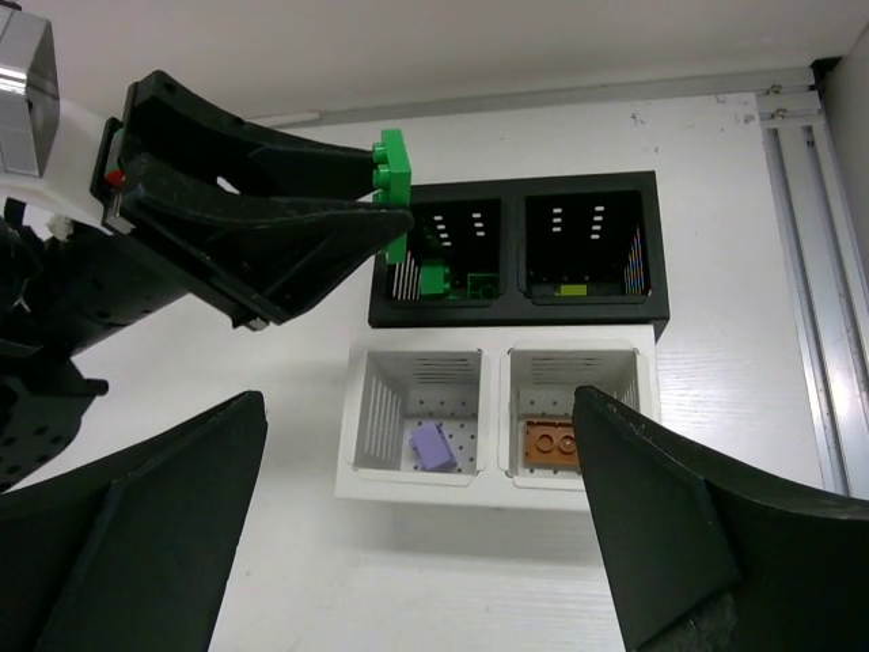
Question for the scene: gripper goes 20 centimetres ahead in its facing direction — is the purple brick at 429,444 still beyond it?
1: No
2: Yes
1
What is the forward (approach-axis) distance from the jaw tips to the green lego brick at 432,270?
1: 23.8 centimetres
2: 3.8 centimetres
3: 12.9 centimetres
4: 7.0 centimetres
1
